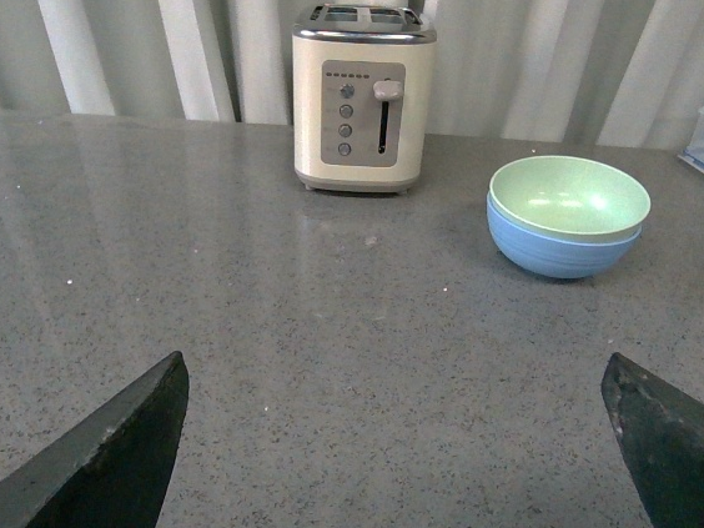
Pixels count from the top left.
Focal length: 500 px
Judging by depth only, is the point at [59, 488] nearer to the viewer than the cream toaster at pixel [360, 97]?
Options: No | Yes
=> Yes
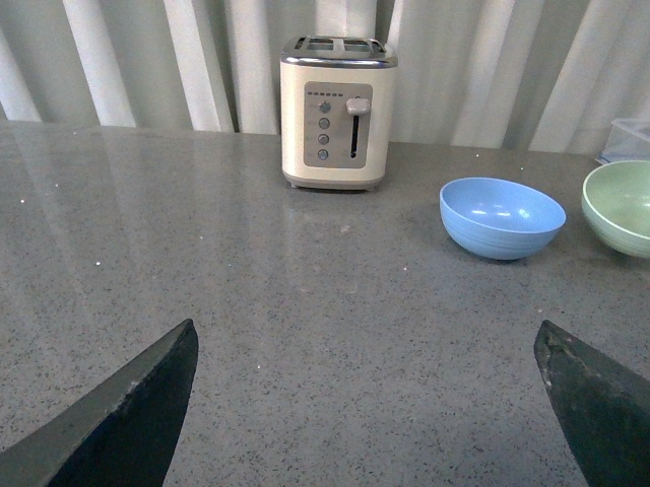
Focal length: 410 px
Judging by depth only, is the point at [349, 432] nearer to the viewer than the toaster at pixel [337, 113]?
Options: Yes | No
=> Yes
